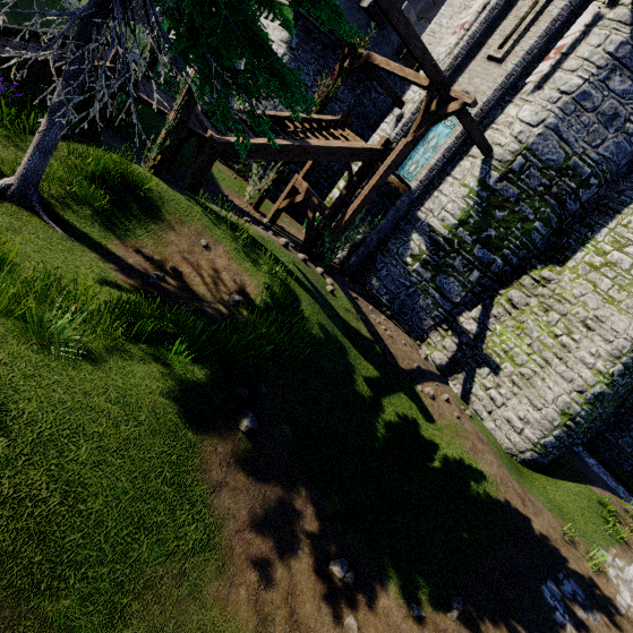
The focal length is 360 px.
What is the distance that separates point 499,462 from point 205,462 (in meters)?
9.17

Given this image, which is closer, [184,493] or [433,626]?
[184,493]

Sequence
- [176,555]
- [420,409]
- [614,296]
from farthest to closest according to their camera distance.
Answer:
[614,296], [420,409], [176,555]

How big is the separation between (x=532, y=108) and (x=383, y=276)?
7.86 m

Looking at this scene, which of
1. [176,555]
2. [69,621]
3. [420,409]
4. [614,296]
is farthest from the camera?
[614,296]

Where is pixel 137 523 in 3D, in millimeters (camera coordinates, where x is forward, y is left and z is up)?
(3627, 1770, -2050)

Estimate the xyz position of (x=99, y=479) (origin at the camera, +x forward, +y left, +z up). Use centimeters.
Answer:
(354, 210, -157)

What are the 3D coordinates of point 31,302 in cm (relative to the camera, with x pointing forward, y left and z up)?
(409, 318, 15)

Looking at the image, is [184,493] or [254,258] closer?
[184,493]

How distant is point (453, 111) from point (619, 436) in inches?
650

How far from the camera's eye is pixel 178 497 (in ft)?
13.4

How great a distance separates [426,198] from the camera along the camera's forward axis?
48.5ft

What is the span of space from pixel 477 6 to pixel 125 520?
67.2 feet

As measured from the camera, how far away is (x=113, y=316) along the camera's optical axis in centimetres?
497

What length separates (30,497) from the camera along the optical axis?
3055 millimetres

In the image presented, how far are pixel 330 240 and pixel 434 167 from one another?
5458 millimetres

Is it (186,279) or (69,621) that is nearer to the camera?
(69,621)

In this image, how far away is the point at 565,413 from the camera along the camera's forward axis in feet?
38.0

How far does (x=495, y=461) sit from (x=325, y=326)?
20.4 feet

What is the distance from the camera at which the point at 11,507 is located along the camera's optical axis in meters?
2.93

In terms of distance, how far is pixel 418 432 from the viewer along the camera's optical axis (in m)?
9.62

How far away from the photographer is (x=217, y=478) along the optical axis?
4.61m

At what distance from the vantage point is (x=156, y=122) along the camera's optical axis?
18.0m
